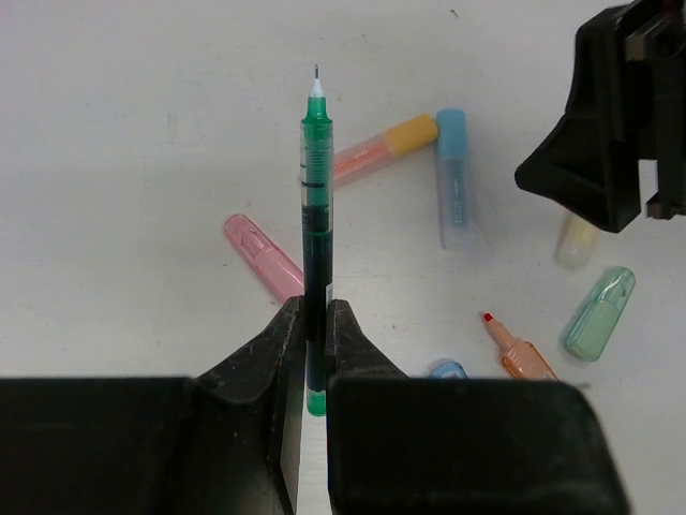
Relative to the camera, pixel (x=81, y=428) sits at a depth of 3 centimeters.
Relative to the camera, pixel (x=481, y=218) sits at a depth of 35 centimeters.
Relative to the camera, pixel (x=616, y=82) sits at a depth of 17 centimeters.
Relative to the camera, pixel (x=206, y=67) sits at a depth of 36 centimeters.
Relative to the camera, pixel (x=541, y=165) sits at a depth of 24 centimeters.
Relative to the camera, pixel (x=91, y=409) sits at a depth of 3 centimeters.
